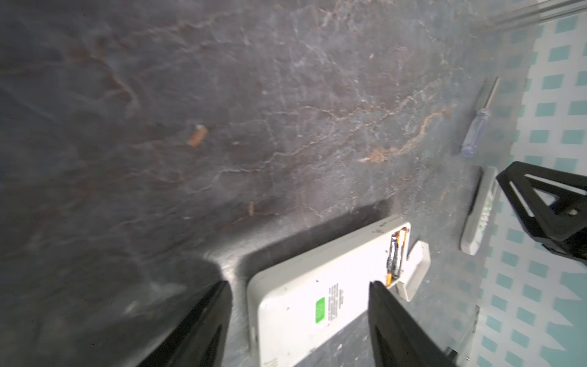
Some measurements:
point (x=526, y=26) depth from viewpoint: 40.1 cm
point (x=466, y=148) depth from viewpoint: 27.4 cm
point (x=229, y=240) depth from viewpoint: 9.7 cm
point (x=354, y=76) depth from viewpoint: 13.0 cm
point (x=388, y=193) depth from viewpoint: 18.0 cm
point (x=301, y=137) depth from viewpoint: 11.3 cm
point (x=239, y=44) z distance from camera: 8.6 cm
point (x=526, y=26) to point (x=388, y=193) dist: 52.0 cm
